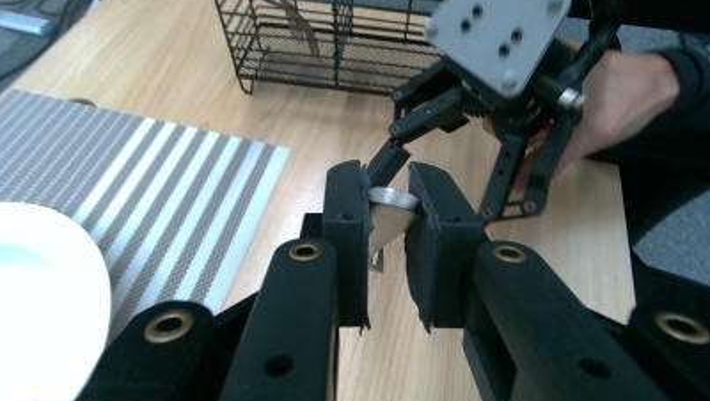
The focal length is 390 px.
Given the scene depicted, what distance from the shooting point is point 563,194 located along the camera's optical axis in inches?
12.94

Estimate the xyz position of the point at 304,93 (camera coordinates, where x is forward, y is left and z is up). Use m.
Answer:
(0.391, 0.051, 0.109)

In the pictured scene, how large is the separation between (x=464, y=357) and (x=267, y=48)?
355 mm

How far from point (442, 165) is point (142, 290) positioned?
0.859 ft

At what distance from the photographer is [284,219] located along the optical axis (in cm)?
31.7

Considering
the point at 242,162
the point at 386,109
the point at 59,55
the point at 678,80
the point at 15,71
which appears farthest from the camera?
the point at 15,71

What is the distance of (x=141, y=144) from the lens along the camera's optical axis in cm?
35.6

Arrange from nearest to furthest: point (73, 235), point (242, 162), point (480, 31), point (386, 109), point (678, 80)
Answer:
1. point (480, 31)
2. point (678, 80)
3. point (73, 235)
4. point (242, 162)
5. point (386, 109)

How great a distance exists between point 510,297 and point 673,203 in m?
0.436

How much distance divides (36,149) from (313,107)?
0.840 feet

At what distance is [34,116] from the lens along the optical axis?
375 mm

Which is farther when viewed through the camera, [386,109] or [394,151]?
[386,109]

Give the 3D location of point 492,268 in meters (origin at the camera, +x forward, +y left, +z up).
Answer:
(0.071, -0.026, -0.013)

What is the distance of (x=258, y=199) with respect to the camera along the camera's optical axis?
1.069 ft

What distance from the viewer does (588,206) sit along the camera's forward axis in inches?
12.68

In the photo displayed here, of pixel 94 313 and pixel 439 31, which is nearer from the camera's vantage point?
pixel 439 31

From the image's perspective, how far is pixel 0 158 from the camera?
348 millimetres

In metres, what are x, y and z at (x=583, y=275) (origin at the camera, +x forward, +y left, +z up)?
(0.291, -0.175, -0.058)

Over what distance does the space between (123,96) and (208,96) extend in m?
0.086

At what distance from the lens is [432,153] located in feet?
1.156

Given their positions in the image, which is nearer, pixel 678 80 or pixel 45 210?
pixel 678 80

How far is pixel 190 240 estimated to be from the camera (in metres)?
0.306

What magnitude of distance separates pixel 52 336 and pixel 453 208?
0.978 feet
